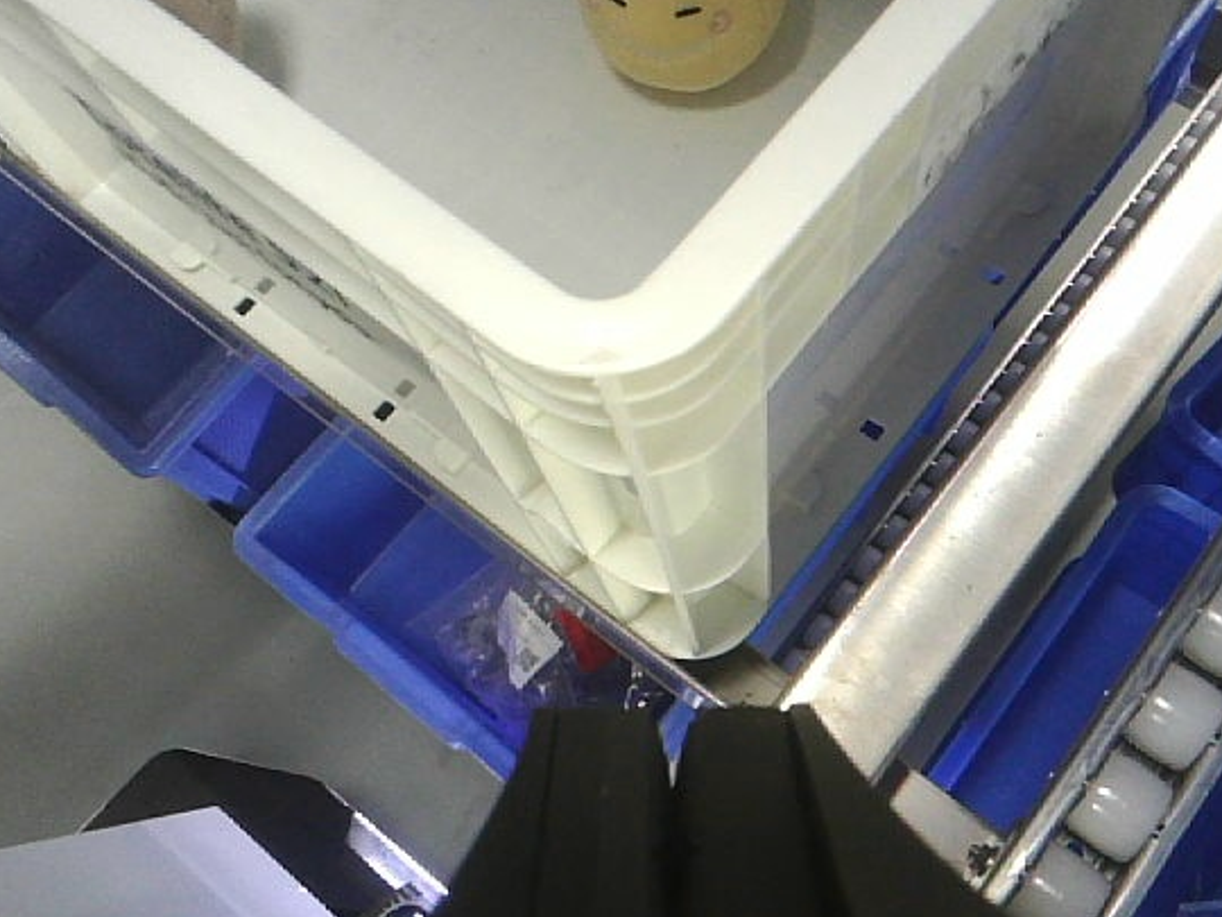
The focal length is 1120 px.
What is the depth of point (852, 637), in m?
0.331
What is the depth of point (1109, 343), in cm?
34.4
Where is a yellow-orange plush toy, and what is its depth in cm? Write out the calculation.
Location: (686, 39)
Opposite edges: (596, 38), (770, 38)
Size in pixels = 770 − 596 = 174 px
Actual size ≈ 6.3 cm
Distance from the camera = focal length × actual size ÷ size in pixels = 1120 × 6.3 ÷ 174 = 40.6 cm
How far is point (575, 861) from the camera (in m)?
0.087
